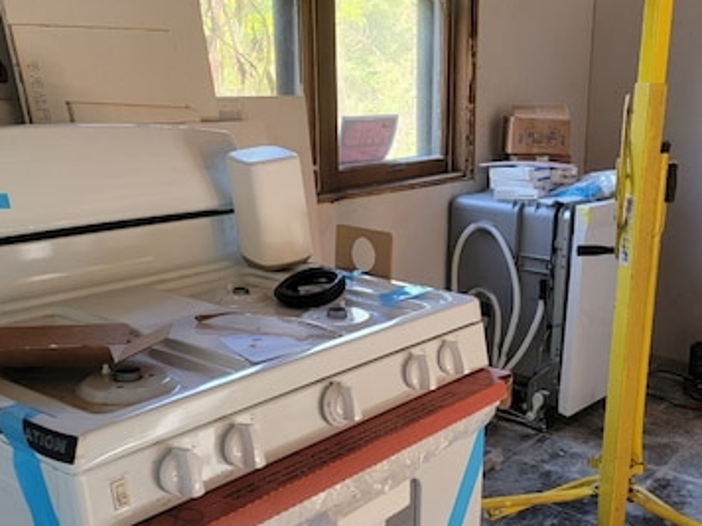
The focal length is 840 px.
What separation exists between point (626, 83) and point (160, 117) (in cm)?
293

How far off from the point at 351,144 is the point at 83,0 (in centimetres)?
136

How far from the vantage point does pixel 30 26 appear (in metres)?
1.96

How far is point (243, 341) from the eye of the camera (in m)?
1.29

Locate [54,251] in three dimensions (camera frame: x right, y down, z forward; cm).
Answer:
(-52, -2, 154)

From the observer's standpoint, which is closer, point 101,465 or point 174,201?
point 101,465

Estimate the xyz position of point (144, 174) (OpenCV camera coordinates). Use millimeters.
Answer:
(-398, -171, 1685)

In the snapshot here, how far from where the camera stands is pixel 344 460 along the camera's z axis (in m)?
1.16

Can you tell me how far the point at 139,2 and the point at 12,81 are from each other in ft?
1.24

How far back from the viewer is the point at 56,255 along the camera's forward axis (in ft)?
5.06

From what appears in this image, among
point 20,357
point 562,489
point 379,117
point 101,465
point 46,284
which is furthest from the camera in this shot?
point 379,117

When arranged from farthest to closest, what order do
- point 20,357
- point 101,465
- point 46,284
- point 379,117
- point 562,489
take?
1. point 379,117
2. point 562,489
3. point 46,284
4. point 20,357
5. point 101,465

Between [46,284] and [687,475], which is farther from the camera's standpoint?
[687,475]

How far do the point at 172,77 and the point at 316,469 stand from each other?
4.47 feet

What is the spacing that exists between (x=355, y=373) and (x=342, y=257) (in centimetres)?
152

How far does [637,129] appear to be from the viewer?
2.20 metres

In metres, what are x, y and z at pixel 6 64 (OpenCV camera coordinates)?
(-0.78, -0.45, 2.00)

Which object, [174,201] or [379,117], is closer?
[174,201]

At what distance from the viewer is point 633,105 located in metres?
2.20

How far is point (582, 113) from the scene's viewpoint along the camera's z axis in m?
4.43

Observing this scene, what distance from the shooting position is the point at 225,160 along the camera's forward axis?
180cm

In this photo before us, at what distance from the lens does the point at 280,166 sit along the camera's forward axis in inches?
67.4

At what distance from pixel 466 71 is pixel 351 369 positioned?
256 cm
